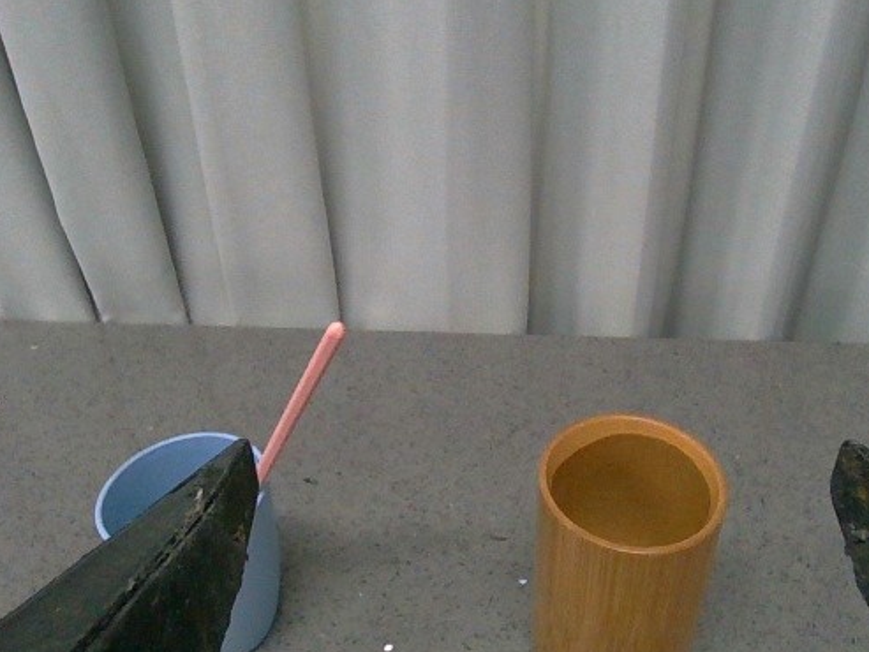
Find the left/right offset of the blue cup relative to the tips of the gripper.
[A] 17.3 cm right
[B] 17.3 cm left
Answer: [B]
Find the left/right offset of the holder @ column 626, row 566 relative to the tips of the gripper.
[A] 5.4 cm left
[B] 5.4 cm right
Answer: [B]
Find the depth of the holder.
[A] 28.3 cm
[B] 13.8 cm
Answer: [A]
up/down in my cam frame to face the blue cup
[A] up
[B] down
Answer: [B]
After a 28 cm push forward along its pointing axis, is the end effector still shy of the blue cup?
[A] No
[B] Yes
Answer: [A]
